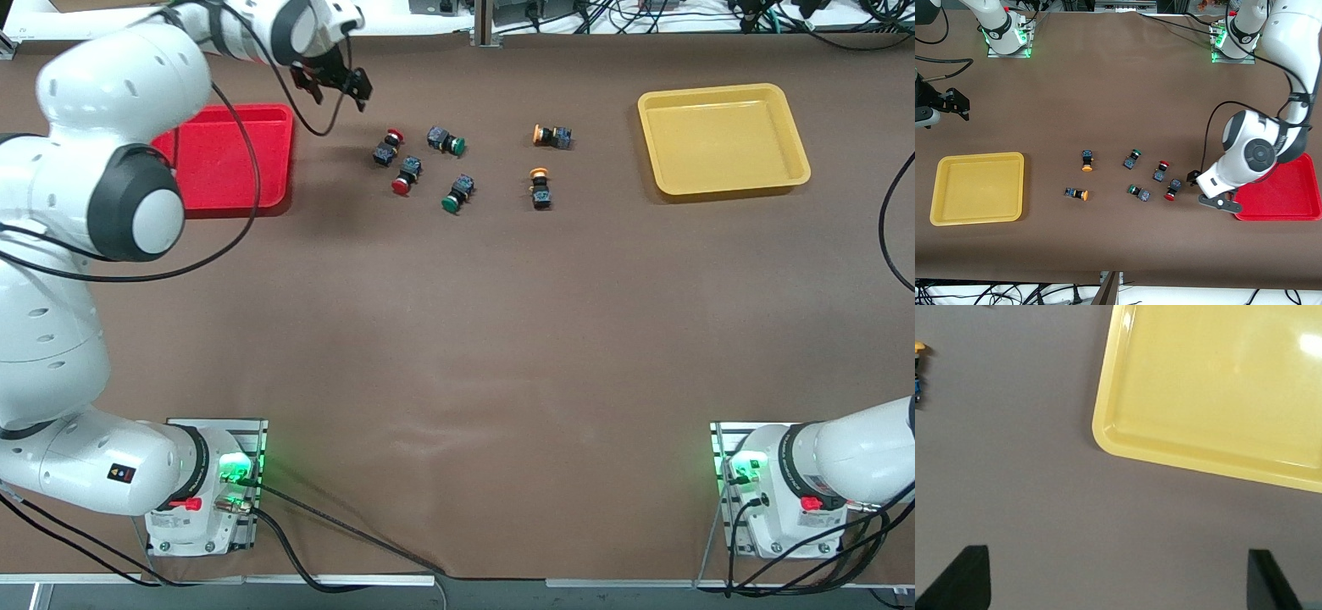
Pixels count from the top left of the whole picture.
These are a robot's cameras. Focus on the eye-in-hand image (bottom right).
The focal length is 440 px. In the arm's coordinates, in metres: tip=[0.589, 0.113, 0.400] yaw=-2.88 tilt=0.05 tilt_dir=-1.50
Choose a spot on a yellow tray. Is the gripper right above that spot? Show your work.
Yellow tray: at (1113, 392)
Going straight down, the gripper lands at: (1137, 424)
Offset right in the picture ≈ -0.029 m
Offset up in the picture ≈ 0.043 m
Picture right, in the arm's axes = (cos(yaw), sin(yaw)) = (cos(-2.88), sin(-2.88)) = (-0.966, -0.259)
Picture up, in the arm's axes = (-sin(yaw), cos(yaw)) = (0.259, -0.966)
Move = offset right · picture right + offset up · picture up = -0.029 · (-0.966, -0.259) + 0.043 · (0.259, -0.966) = (0.039, -0.034) m
New position = tip + move = (0.589, 0.113) + (0.039, -0.034) = (0.628, 0.079) m
Length of the move = √(0.039² + (-0.034)²) = 0.052 m
Lined up (within 0.02 m)? 0.052 ≥ 0.02, so no
